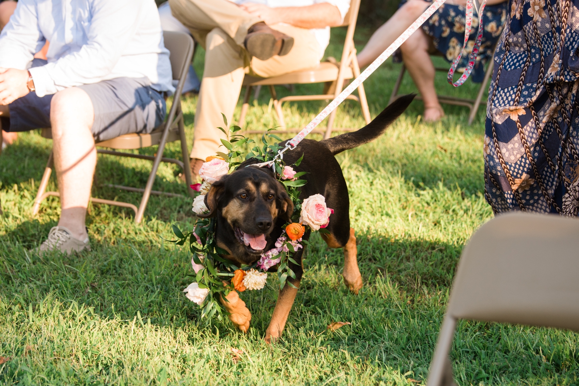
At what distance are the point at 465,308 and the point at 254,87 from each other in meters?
6.30

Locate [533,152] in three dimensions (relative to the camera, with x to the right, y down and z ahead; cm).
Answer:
(108, -18, 231)

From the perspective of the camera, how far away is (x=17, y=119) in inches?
131

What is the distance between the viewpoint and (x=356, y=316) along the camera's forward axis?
2.45 m

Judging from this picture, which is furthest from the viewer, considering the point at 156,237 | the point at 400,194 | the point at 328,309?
the point at 400,194

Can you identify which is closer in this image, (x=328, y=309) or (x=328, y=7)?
(x=328, y=309)

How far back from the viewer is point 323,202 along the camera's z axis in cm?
210

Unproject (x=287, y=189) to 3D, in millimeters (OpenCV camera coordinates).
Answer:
(-7, -17, 2229)

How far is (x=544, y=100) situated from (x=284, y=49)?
203 centimetres

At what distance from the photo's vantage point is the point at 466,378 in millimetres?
2016

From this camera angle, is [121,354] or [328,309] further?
[328,309]

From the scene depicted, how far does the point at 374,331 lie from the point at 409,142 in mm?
2939

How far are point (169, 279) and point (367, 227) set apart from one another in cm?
135

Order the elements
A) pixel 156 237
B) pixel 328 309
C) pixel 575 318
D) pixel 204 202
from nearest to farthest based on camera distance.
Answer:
pixel 575 318 < pixel 204 202 < pixel 328 309 < pixel 156 237

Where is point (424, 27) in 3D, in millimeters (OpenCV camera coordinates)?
(1465, -1794, 5645)

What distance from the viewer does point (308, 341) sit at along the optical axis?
224 centimetres

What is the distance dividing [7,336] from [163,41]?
227cm

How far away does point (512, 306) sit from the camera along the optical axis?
4.04 ft

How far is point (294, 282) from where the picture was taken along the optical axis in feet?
7.35

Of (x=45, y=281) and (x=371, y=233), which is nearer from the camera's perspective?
(x=45, y=281)

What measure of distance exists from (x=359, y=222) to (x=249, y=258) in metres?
1.46

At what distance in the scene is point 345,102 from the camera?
6336 mm

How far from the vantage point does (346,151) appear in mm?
4609
